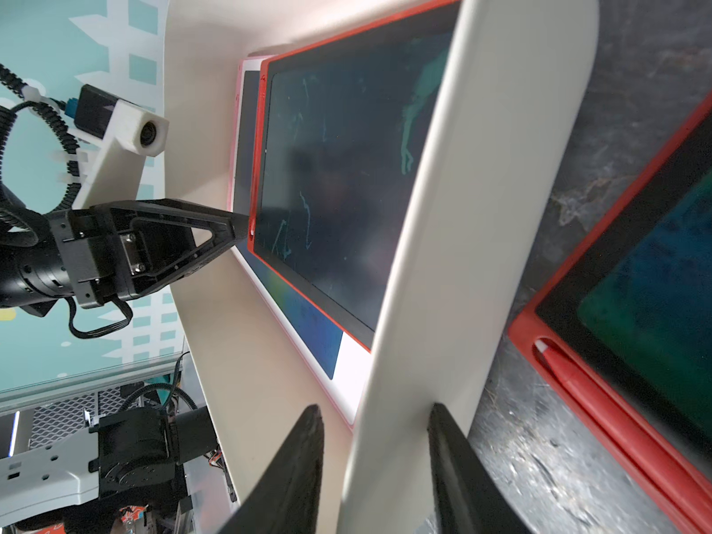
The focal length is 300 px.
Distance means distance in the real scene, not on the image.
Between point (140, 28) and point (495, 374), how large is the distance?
559 mm

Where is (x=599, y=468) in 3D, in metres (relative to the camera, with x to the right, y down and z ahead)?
(0.083, 0.064, 0.097)

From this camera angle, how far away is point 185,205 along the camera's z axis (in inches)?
9.49

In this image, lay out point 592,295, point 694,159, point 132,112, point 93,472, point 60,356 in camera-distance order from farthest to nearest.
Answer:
point 60,356 > point 93,472 > point 132,112 > point 592,295 > point 694,159

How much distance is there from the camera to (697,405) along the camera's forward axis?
3.00 inches

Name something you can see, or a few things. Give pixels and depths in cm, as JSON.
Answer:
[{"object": "pink-and-white tablet", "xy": [301, 323], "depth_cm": 23.6}]

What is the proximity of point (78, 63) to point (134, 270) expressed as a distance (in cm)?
35.5

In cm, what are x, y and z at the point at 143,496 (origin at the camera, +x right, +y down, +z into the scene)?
(-25.9, 26.3, 39.3)

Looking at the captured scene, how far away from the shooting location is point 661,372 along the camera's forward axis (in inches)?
3.22

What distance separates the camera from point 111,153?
246 millimetres

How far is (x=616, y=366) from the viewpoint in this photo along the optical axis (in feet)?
0.295

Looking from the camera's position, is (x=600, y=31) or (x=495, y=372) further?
(x=495, y=372)

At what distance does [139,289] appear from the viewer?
0.238 meters

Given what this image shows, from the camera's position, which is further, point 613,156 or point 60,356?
point 60,356

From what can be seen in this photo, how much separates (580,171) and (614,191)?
0.040 feet

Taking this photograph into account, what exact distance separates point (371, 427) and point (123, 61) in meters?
0.555

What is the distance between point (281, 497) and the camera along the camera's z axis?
6.4 cm

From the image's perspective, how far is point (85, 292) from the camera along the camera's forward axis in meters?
0.227
